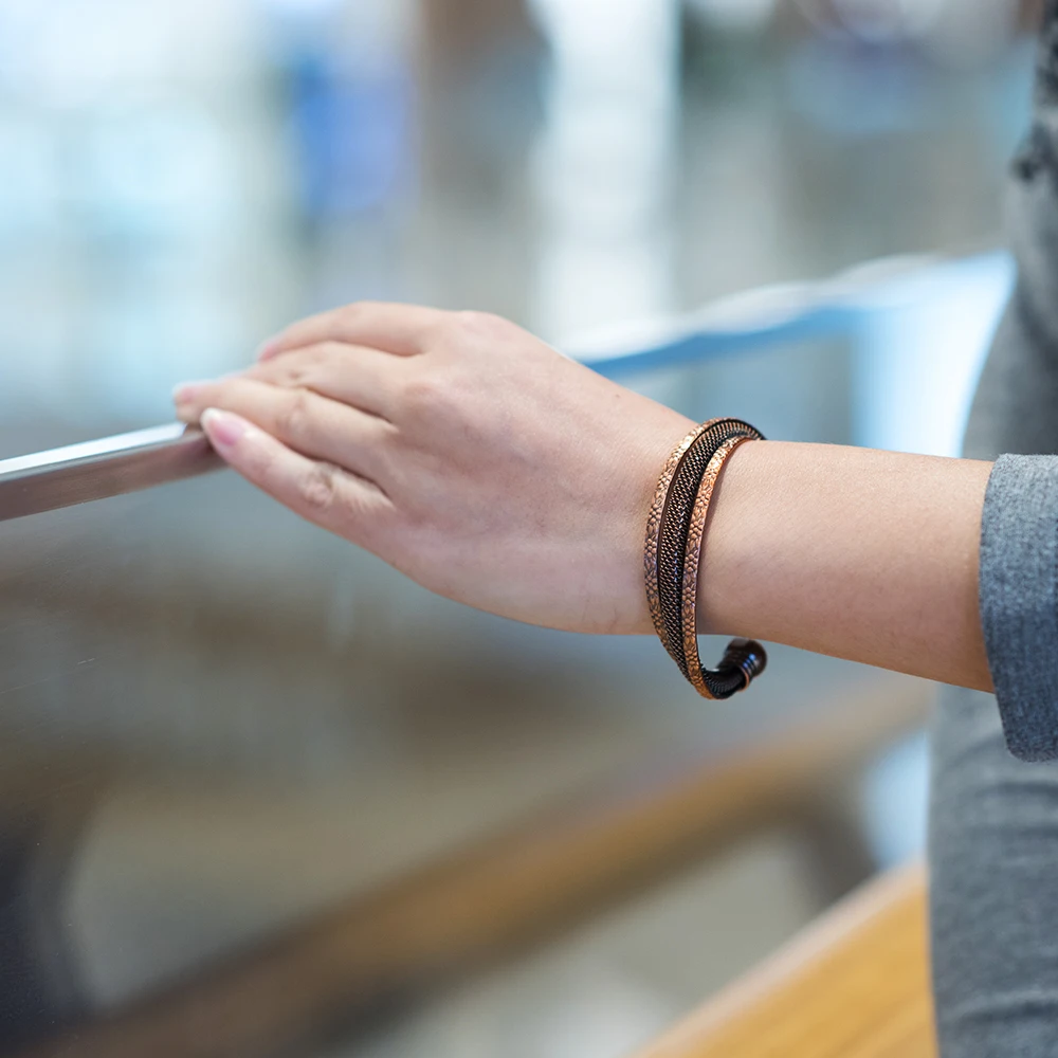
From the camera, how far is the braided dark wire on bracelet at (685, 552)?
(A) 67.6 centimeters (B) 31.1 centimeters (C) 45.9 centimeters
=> C
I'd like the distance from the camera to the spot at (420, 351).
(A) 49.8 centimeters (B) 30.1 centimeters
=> A
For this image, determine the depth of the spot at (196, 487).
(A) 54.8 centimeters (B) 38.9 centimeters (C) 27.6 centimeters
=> A
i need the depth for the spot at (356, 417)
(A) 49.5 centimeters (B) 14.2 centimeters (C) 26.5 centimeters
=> A
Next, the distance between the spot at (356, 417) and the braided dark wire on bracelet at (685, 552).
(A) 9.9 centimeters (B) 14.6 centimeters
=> A
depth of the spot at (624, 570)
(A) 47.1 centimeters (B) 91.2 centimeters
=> A
